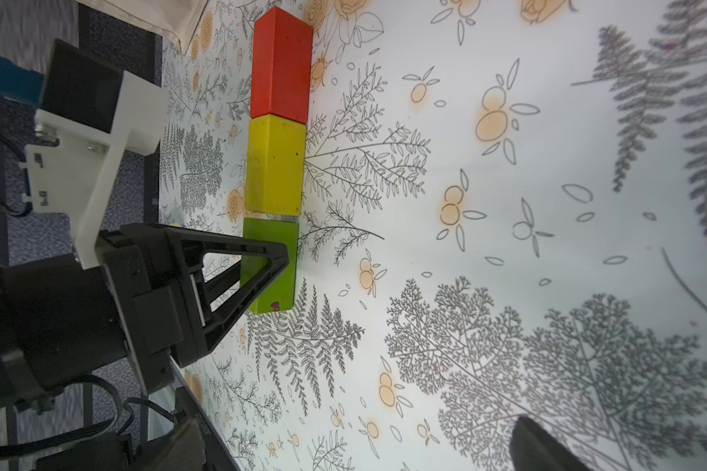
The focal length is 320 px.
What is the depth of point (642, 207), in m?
0.097
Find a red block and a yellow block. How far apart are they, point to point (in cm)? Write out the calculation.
Red block: pixel (282, 36), depth: about 20.3 cm
Yellow block: pixel (276, 150), depth: about 21.1 cm
Offset in the image plane: about 6.6 cm
Depth offset = 21.1 - 20.3 = 0.8 cm
Total distance = sqrt(offset in the image plane^2 + depth offset^2) = sqrt(6.6^2 + 0.8^2) = 6.6 cm
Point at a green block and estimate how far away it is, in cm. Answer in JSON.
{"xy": [273, 231], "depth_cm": 22.1}
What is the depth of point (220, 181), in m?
0.338
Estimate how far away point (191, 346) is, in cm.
15.7
